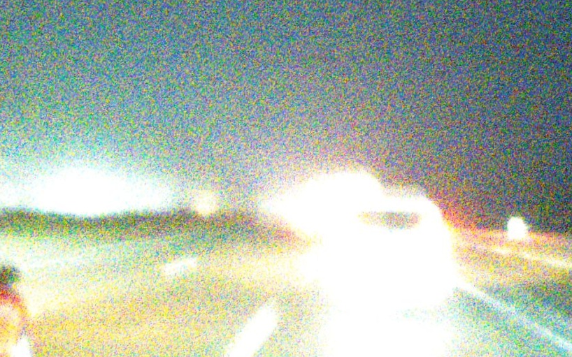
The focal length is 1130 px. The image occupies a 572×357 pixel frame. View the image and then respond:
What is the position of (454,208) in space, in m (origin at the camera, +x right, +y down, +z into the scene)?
(2.39, 0.41, 15.86)

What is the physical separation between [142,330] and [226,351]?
2914 millimetres

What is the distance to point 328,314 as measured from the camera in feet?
51.2

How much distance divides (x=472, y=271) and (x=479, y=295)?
1.13 feet

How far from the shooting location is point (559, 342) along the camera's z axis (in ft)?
45.4

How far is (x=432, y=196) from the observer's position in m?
15.9

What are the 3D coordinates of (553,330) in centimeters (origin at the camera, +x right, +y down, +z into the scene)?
(367, 199, 1527)

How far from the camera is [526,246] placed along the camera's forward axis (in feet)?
133

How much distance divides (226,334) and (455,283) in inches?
133

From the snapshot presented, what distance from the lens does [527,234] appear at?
40.1 m

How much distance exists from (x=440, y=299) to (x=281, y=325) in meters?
2.31

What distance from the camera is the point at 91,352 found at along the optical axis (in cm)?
1273

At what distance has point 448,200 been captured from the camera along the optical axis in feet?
52.4

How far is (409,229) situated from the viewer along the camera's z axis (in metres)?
15.7

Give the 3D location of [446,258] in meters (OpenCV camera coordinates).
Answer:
(2.26, 1.07, 15.77)

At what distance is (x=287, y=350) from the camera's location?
13109 millimetres

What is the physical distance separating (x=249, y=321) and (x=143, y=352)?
356 cm
